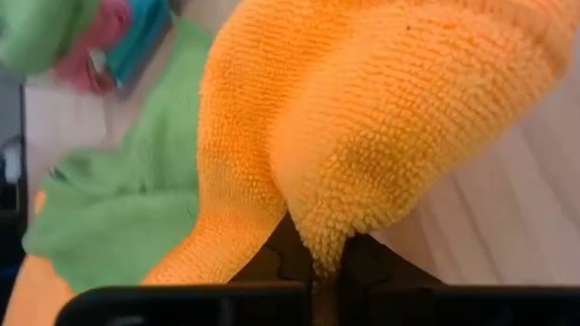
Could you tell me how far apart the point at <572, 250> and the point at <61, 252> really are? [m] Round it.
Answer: About 0.38 m.
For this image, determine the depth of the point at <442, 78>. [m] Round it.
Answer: About 0.07 m.
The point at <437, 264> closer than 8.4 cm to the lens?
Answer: No.
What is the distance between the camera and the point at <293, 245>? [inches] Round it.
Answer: About 3 in.
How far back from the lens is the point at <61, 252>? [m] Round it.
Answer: About 0.30 m.
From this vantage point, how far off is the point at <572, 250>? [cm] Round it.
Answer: About 14 cm.
